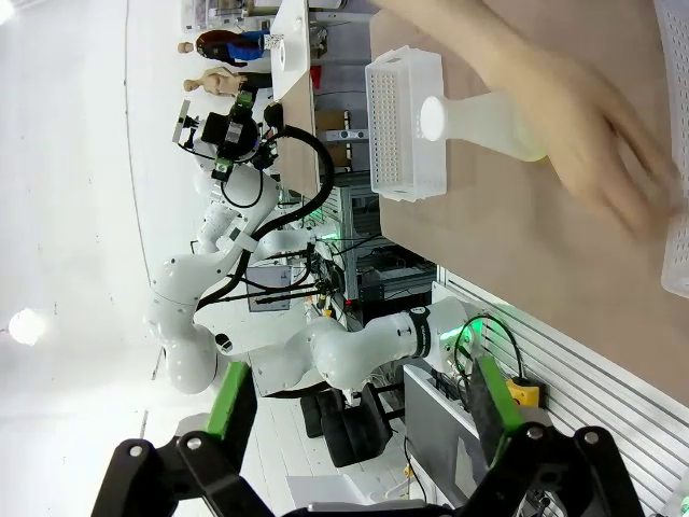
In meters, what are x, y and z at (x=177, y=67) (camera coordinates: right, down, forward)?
(-1.637, -1.896, 3.192)

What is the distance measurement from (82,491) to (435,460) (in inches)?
112.22

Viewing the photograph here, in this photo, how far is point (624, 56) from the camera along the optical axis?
0.999 ft

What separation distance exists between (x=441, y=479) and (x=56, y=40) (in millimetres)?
4613

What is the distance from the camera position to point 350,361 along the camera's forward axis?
806mm

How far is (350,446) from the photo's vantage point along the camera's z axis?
2.596 meters

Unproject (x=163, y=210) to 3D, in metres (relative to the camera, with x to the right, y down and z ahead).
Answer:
(-1.845, -0.538, 3.606)

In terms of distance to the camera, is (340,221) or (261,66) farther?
(261,66)

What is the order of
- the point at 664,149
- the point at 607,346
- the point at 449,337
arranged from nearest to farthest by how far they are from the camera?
the point at 664,149 → the point at 607,346 → the point at 449,337

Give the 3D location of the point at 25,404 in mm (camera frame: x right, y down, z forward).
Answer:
(-3363, 1465, 2888)

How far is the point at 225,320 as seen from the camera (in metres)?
3.965

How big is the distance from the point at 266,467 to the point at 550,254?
2912 millimetres

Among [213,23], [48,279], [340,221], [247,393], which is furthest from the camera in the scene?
[48,279]

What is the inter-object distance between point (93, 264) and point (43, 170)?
1141 millimetres

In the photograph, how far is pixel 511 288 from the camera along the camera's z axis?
0.577 m

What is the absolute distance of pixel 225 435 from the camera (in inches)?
4.01

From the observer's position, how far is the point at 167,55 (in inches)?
122.75

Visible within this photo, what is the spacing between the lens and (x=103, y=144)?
10.472ft

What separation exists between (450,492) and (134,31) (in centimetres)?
423.6

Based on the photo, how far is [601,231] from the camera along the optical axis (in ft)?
1.301

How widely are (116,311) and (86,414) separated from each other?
1.194m

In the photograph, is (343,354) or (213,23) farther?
(213,23)

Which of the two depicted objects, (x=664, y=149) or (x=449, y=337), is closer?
(x=664, y=149)
